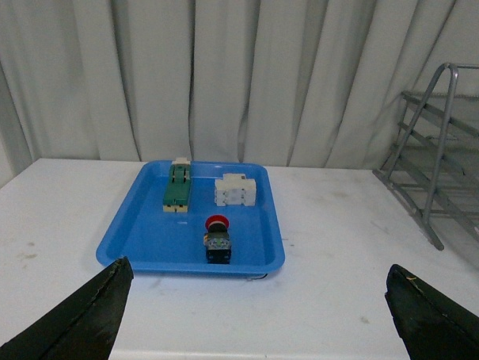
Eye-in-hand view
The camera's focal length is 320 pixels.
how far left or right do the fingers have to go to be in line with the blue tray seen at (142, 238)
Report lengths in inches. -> 5.5 in left, more or less.
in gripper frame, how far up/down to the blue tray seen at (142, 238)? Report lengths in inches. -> It's 9.6 in down in the gripper's frame.
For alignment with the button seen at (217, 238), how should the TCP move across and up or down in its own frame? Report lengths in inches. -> The gripper should go 0.8 in left and 8.5 in down.
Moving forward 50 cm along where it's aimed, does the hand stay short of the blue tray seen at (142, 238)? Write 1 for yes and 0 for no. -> 0
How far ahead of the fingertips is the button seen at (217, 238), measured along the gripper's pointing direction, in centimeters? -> Estimated 29.1 cm.
